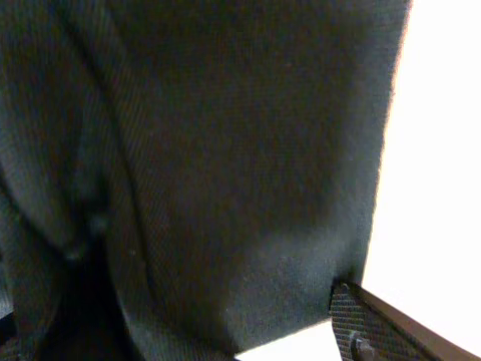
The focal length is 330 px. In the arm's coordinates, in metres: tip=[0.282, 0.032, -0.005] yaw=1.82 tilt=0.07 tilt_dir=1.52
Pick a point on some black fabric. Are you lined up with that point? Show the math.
Black fabric: pixel (136, 136)
Spot straight below the gripper: (207, 298)
Gap right in the image ~ -0.017 m
Gap up in the image ~ 0.049 m
Image right, in the arm's axes = (cos(yaw), sin(yaw)) = (cos(1.82), sin(1.82)) = (-0.247, 0.969)
Image up, in the arm's axes = (-sin(yaw), cos(yaw)) = (-0.969, -0.247)
Move = gap right * image right + gap up * image up = -0.017 * (-0.247, 0.969) + 0.049 * (-0.969, -0.247) = (-0.043, -0.029) m
Target = tip + move = (0.282, 0.032) + (-0.043, -0.029) = (0.239, 0.003) m
Distance to move = sqrt((-0.043)**2 + (-0.029)**2) = 0.052 m
Lined up (within 0.02 m)? 0.052 >= 0.02, so no
